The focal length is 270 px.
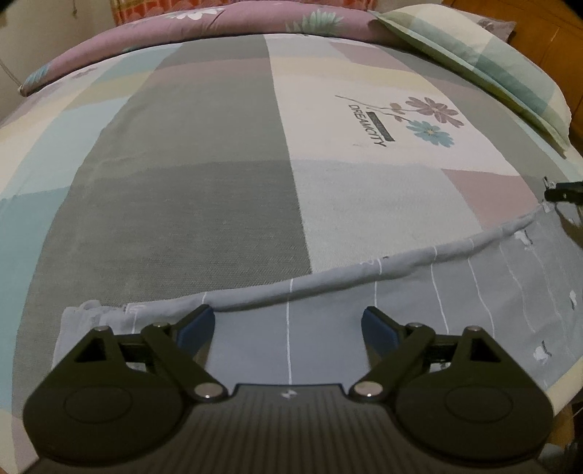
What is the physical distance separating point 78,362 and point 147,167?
0.212 metres

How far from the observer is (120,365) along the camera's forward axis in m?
0.064

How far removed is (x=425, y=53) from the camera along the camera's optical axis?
0.623 metres

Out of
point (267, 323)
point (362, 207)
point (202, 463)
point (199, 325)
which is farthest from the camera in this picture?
point (362, 207)

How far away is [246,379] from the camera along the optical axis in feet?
0.419

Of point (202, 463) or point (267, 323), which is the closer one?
point (202, 463)

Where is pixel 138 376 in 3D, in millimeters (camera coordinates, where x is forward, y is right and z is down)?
(60, -41, 36)

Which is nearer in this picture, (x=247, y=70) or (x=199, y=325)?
(x=199, y=325)

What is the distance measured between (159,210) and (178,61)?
1.534 ft

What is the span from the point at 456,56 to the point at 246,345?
878 millimetres

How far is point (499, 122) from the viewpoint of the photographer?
396 millimetres

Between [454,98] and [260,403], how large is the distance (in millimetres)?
615

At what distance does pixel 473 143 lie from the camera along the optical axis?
31.5cm

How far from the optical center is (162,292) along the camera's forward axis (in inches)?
6.24

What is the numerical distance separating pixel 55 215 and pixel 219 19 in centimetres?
74.5

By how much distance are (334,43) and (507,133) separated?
50.0 cm

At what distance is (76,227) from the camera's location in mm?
185

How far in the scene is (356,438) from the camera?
0.147 feet

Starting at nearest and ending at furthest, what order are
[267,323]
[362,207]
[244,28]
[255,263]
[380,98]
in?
[267,323], [255,263], [362,207], [380,98], [244,28]

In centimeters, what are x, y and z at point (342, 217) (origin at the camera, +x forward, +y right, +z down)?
(20.2, 4.1, -2.1)

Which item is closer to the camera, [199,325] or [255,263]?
[199,325]

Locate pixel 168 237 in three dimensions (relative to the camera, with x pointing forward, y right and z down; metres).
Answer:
(0.184, -0.087, -0.006)

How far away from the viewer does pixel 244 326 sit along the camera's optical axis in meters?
0.145
